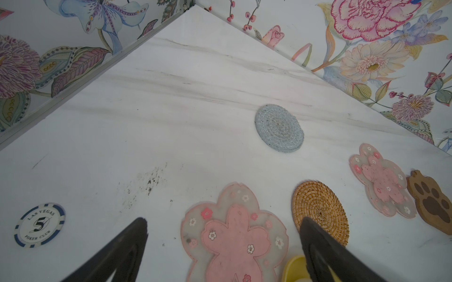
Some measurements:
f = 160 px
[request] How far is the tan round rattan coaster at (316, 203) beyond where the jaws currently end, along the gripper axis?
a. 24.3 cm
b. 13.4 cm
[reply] b. 13.4 cm
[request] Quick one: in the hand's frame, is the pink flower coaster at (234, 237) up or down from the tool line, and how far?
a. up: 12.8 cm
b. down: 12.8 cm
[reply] b. down: 12.8 cm
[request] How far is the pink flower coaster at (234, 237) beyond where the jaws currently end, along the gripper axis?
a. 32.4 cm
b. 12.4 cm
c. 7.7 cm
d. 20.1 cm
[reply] c. 7.7 cm
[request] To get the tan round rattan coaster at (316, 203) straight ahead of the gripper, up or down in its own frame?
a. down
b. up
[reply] a. down
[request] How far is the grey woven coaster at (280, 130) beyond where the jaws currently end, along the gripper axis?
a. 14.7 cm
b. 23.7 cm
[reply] b. 23.7 cm
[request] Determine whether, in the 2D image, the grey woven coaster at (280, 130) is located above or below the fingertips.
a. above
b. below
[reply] a. above
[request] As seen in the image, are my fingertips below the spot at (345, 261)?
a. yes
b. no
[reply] b. no
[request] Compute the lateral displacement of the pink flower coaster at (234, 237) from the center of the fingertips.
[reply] Right: 1.7 cm.
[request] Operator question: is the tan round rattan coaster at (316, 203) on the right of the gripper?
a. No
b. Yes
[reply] b. Yes
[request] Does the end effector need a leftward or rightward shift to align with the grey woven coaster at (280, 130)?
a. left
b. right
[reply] b. right
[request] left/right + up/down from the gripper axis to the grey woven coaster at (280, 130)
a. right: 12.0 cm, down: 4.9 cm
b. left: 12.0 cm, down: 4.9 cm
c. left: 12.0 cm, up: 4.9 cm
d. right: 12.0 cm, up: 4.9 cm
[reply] a. right: 12.0 cm, down: 4.9 cm
